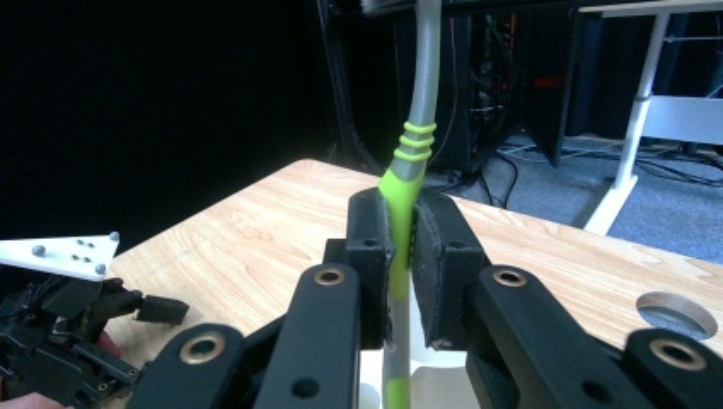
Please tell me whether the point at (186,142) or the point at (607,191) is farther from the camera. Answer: the point at (607,191)
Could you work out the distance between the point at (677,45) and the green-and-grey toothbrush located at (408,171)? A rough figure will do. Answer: 202 cm
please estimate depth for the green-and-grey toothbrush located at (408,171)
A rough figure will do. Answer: 10 cm
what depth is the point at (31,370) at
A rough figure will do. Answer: 24 cm
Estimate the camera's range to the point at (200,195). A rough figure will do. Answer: 114 cm
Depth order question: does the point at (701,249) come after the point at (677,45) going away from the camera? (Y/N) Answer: N
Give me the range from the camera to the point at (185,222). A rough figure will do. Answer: 54 cm
